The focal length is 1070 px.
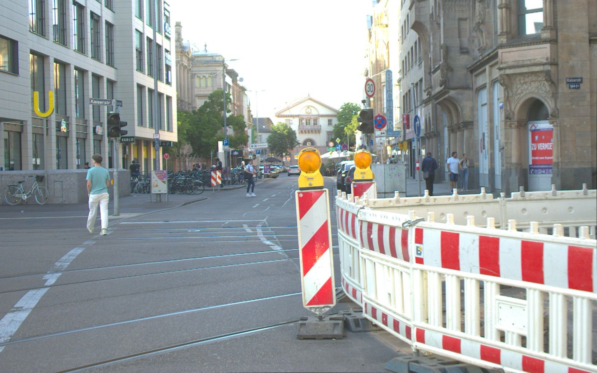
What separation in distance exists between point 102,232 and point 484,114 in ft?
85.4

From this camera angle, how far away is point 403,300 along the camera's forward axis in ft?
27.9

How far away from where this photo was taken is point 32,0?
5298cm

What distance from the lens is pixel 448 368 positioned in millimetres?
7105

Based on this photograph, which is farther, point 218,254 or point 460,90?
point 460,90

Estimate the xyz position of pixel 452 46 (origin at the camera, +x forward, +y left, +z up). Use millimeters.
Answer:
(45881, -6739, 5825)

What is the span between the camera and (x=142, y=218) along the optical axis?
2738cm

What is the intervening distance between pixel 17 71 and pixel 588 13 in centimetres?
2780

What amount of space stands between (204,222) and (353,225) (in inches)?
606

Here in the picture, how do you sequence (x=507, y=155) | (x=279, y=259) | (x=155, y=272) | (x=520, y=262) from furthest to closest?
1. (x=507, y=155)
2. (x=279, y=259)
3. (x=155, y=272)
4. (x=520, y=262)

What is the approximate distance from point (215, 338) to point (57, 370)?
5.24 feet

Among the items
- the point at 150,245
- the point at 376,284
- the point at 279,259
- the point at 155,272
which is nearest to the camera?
the point at 376,284

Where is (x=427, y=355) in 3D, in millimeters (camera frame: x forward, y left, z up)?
(7446, -912, -1201)

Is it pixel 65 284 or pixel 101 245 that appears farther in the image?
pixel 101 245

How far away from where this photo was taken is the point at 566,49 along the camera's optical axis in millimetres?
34479

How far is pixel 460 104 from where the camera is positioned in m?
49.1

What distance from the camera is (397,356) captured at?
25.8 feet

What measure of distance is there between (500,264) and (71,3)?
212 feet

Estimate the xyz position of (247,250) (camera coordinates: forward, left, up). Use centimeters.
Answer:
(1760, 82, -112)

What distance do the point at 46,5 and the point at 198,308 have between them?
55.4 meters

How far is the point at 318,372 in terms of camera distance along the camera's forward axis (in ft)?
24.7

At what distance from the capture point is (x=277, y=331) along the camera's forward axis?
9460 mm

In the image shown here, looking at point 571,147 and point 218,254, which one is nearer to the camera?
point 218,254
